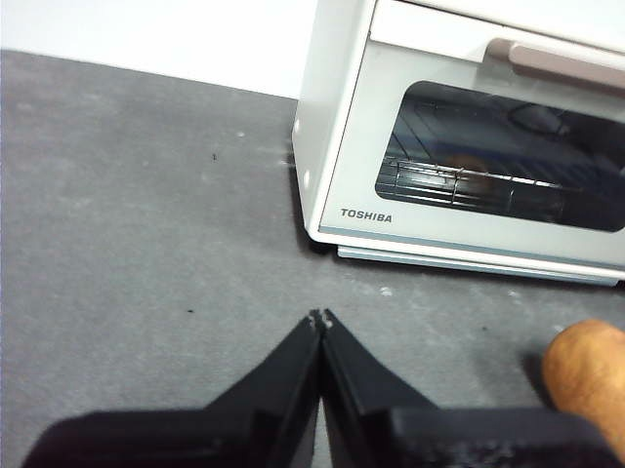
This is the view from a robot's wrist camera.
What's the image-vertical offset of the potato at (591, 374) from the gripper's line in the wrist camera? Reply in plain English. About 3.8 in down.
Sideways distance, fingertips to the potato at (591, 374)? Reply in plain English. About 6.2 in right.
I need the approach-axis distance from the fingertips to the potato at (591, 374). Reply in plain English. Around 4.3 in forward.
